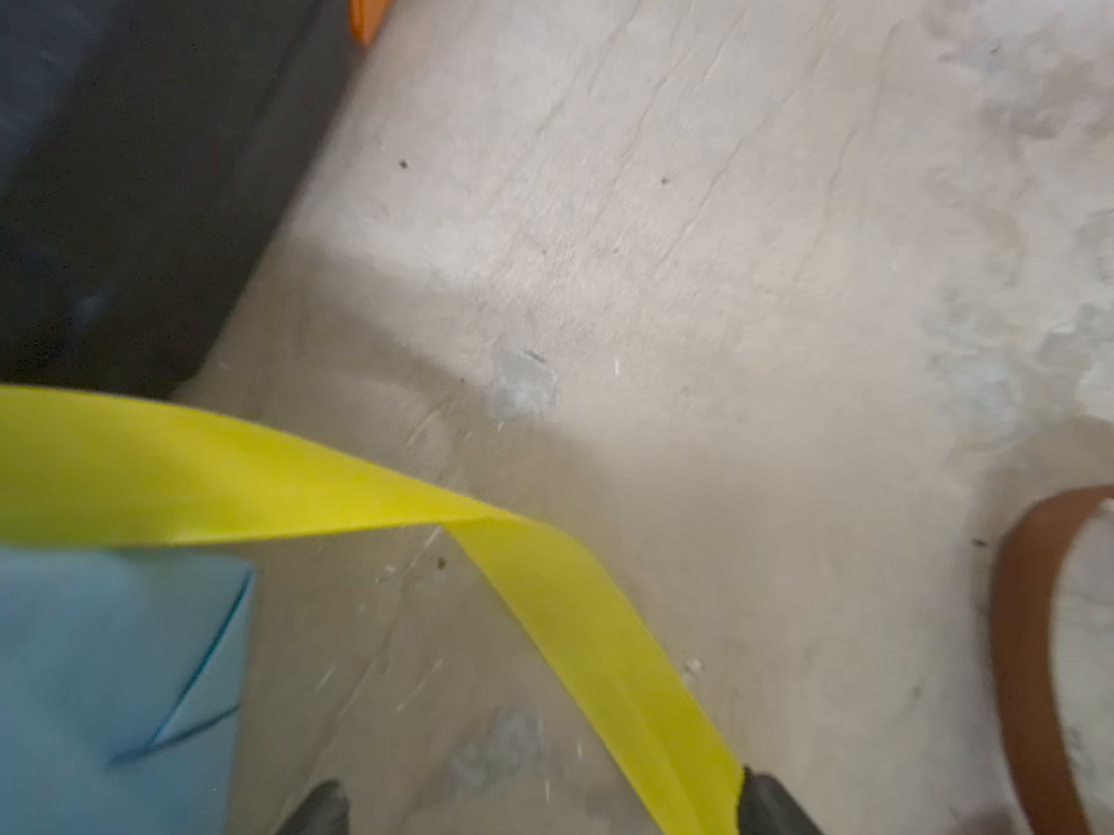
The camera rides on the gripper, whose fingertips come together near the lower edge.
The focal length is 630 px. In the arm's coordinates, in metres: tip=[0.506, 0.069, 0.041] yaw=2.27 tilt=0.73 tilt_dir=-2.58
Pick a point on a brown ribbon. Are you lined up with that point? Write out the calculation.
Brown ribbon: pixel (1044, 534)
Where the gripper would land if lowered straight down: (528, 774)
Error right in the picture ≈ 0.110 m
Error up in the picture ≈ 0.045 m
Picture right, in the arm's axes = (cos(yaw), sin(yaw)) = (cos(2.27), sin(2.27)) = (-0.644, 0.765)
Picture up, in the arm's axes = (-sin(yaw), cos(yaw)) = (-0.765, -0.644)
Move = error right * picture right + error up * picture up = 0.110 * (-0.644, 0.765) + 0.045 * (-0.765, -0.644) = (-0.105, 0.055) m
Target = tip + move = (0.506, 0.069) + (-0.105, 0.055) = (0.401, 0.124) m
Distance to move = sqrt((-0.105)^2 + 0.055^2) = 0.119 m
Lined up (within 0.02 m)? 0.119 >= 0.02, so no
